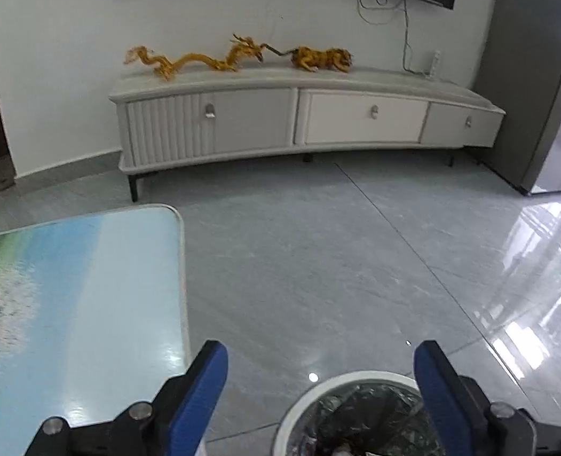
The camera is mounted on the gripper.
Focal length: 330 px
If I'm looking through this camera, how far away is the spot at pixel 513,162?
The distance between the lens and the spot at pixel 513,162 is 141.9 centimeters.
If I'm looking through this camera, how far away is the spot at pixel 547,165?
The distance between the lens and the spot at pixel 547,165 is 127.5 centimeters.
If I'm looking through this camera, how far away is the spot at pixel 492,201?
The distance between the lens and the spot at pixel 492,201 is 131.4 centimeters.
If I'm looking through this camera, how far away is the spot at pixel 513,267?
The distance between the lens and the spot at pixel 513,267 is 95.9 centimeters.
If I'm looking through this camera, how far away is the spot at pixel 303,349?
The distance between the lens and the spot at pixel 303,349 is 70.0 centimeters.
